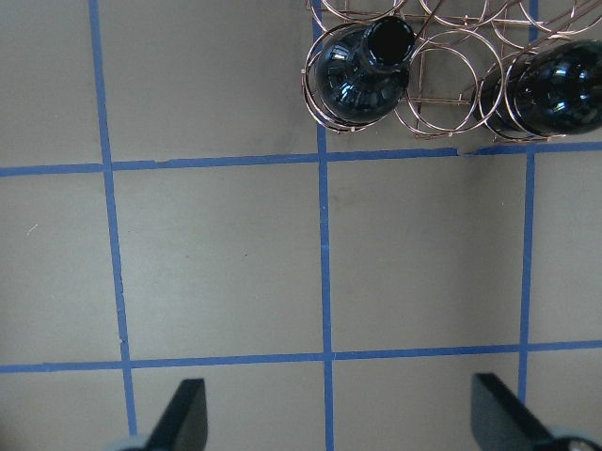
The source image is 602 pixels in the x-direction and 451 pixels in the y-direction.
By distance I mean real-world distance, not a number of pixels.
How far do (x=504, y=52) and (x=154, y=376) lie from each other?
55.3 cm

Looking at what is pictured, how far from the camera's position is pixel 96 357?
1.720 feet

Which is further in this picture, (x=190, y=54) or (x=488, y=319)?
(x=488, y=319)

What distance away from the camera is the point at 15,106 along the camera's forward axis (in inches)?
18.93

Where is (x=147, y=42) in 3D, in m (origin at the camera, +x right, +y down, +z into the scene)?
(-0.174, -0.196, 0.472)

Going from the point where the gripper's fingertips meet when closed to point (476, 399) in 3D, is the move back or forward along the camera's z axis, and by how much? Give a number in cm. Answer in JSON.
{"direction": "back", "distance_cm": 1.8}

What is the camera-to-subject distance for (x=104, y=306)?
0.515 metres

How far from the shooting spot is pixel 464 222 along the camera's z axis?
503mm

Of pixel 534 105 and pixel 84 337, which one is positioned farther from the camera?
pixel 84 337

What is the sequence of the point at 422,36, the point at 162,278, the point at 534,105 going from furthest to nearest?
the point at 162,278
the point at 422,36
the point at 534,105

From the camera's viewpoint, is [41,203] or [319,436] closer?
[41,203]

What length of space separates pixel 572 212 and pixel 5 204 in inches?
25.75

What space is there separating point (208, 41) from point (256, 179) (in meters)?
0.158

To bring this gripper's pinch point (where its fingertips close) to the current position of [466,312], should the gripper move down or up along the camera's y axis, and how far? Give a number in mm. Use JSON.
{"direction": "down", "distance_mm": 47}

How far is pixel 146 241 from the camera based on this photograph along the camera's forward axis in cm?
50.4

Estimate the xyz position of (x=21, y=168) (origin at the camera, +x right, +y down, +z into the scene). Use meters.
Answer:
(-0.324, -0.061, 0.491)

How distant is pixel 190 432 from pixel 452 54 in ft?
1.545

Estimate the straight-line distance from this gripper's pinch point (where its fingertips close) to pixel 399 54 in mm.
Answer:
172

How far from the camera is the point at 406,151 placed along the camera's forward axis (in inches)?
19.33

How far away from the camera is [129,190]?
49.5 cm

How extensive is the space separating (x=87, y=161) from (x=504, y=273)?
498 mm

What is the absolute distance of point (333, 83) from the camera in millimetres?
322

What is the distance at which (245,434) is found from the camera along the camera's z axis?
0.540m

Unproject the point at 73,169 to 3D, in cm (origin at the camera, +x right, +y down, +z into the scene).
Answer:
(-26.4, -6.0, 49.1)

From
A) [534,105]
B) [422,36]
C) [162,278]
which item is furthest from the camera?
[162,278]

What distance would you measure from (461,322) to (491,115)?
9.82 inches

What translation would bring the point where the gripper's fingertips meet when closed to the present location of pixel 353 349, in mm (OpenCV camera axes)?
(45, 94, 365)
